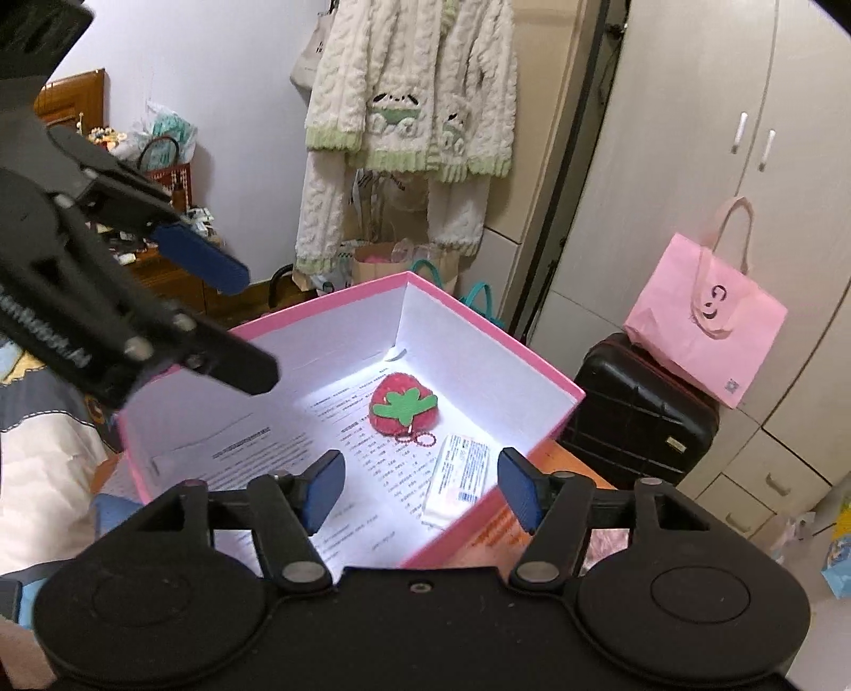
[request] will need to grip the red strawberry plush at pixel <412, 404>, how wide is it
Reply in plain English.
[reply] The width across the red strawberry plush at pixel <412, 404> works out to 6.0 cm.
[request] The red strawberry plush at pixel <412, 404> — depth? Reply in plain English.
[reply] The red strawberry plush at pixel <412, 404> has a depth from the camera of 35.4 cm.
